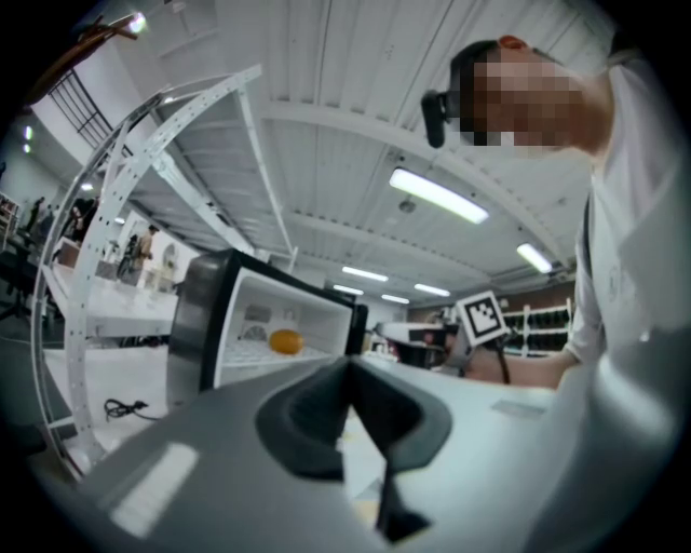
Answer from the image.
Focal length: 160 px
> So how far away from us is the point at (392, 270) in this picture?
The distance from the camera to the point at (392, 270) is 461.1 cm.
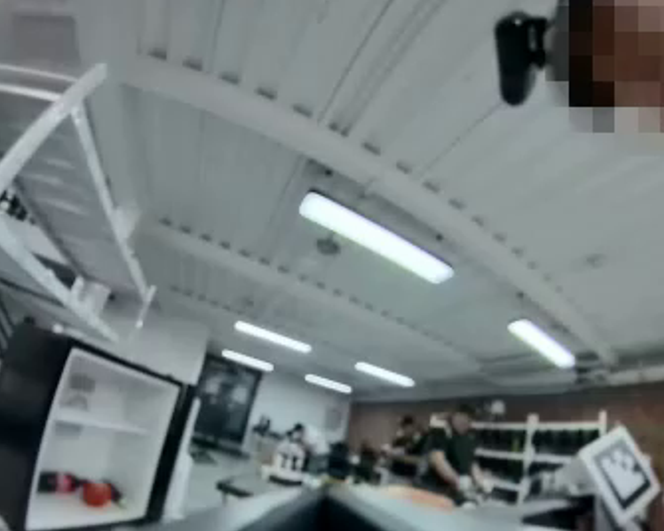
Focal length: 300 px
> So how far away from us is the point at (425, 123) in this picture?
The distance from the camera to the point at (425, 123) is 169.8 cm.
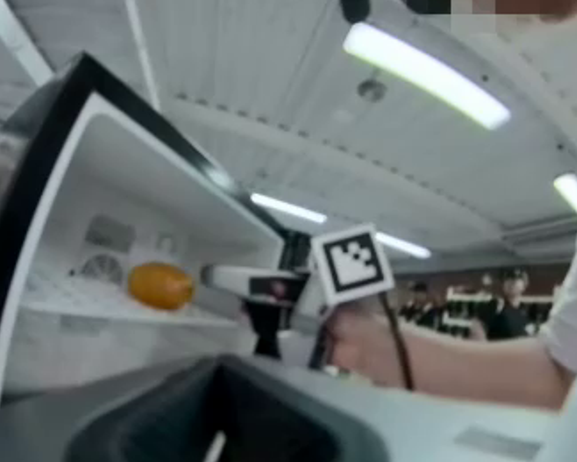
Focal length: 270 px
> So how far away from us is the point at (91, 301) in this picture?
The distance from the camera to the point at (91, 301) is 21.1 cm.
